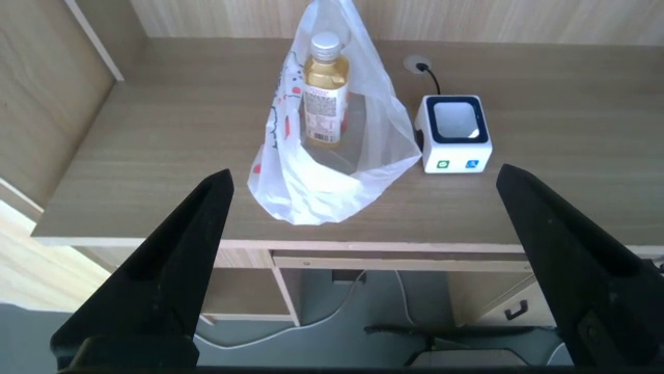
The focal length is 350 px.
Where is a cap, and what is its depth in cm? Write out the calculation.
Position in the image: (326, 42)
Opposite edges: (310, 46), (340, 46)
Apparent size = 340 - 310 = 30 px
Physical size: about 3.8 cm
Distance = focal length * physical size / apparent size = 350 * 3.8 / 30 = 44.3 cm
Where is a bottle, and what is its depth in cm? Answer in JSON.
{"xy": [326, 67], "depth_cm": 45.3}
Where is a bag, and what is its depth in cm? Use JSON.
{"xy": [309, 192], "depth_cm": 42.7}
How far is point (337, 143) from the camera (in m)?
0.565
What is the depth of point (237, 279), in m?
1.072
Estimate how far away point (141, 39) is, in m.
0.711
